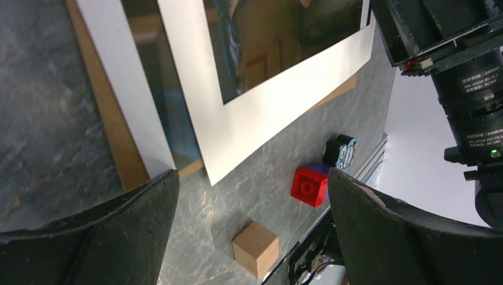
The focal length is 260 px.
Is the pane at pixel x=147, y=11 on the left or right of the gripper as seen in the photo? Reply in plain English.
Left for the pane at pixel x=147, y=11.
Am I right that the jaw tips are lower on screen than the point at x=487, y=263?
No.
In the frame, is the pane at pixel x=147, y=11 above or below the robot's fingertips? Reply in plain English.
The pane at pixel x=147, y=11 appears above the robot's fingertips in the frame.
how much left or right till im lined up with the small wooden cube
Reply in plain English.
Approximately 0.2 centimeters right.
